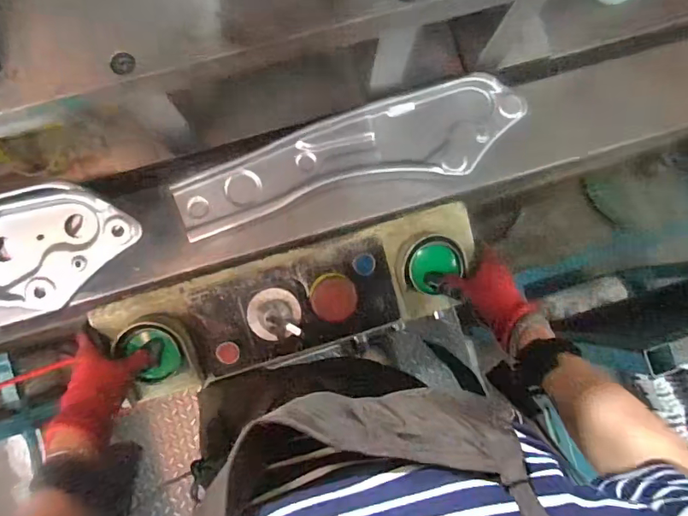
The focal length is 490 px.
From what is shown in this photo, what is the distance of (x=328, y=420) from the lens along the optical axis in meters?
0.330

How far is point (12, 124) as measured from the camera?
42.7 cm

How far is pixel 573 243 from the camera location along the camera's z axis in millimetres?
1713

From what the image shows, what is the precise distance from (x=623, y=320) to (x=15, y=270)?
177.8 cm

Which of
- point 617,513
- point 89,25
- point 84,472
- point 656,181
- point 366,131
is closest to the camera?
point 617,513

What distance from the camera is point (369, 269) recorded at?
2.128ft

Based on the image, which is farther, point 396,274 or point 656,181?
point 656,181

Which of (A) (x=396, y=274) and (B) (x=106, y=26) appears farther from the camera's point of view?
(A) (x=396, y=274)

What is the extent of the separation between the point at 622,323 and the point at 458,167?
1416 millimetres

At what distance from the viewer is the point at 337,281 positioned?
0.625 meters

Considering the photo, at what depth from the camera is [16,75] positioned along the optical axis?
1.316 feet

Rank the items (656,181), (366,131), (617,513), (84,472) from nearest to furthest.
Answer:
(617,513) → (84,472) → (366,131) → (656,181)

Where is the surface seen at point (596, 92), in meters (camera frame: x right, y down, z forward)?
(0.447, -0.292, 0.876)

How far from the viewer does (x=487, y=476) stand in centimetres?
26.3

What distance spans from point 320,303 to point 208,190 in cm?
19.6

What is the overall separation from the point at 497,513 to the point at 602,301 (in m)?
1.656

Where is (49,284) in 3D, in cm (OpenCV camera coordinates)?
(-29.9, 2.7, 50.2)

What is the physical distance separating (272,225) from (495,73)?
0.339 metres

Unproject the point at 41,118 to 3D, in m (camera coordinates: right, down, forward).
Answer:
(-0.268, -0.124, 0.439)

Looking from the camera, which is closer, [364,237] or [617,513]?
[617,513]

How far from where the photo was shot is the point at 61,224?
513mm

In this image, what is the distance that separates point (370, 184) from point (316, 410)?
1.173ft

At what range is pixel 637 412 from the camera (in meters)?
0.446
